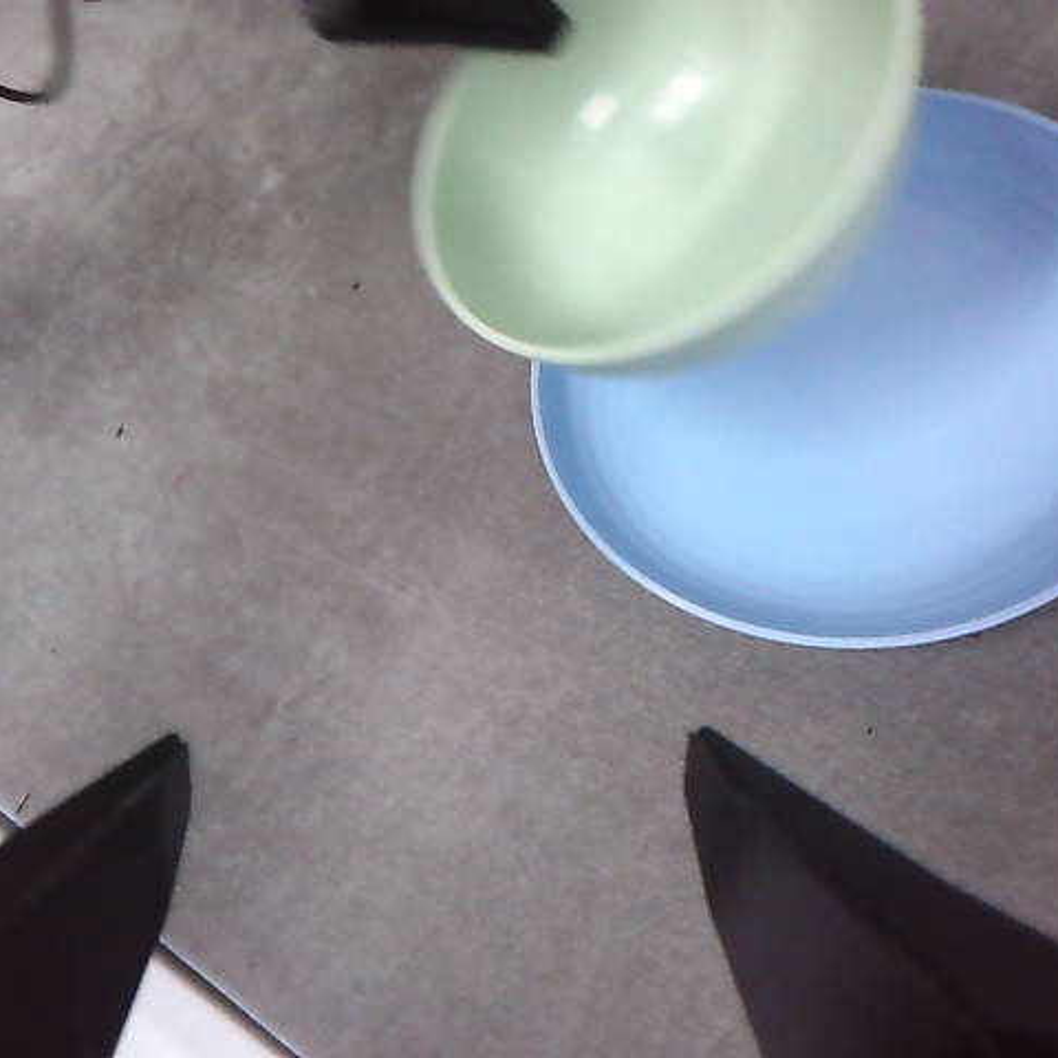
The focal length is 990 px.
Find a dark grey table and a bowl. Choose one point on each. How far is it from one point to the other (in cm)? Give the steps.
Dark grey table: pixel (153, 486), depth ≈ 41.9 cm
Bowl: pixel (660, 175), depth ≈ 30.5 cm
Offset in the image plane ≈ 20.9 cm
Depth offset = 41.9 - 30.5 = 11.4 cm
Distance = √(offset in the image plane² + depth offset²) = √(20.9² + 11.4²) = 23.8 cm
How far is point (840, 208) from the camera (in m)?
0.242
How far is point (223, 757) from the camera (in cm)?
36.4
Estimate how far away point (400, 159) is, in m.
0.439
